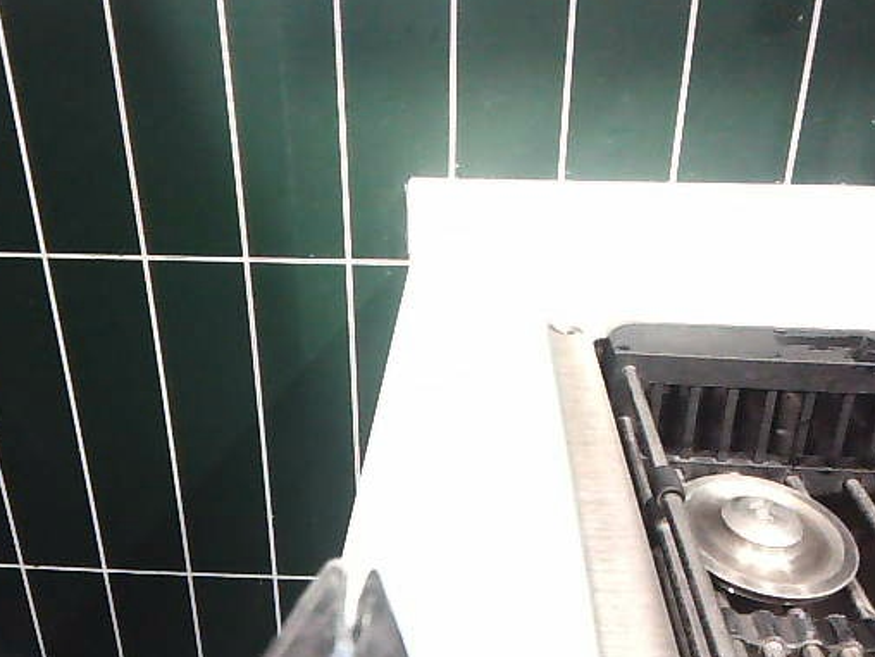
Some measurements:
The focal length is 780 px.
[request] The slatted rack at pixel (794, 626), relative to the gripper: left side or right side? Use a full sentence.
[reply] To bring the tool in line with the slatted rack at pixel (794, 626), nudge it right.
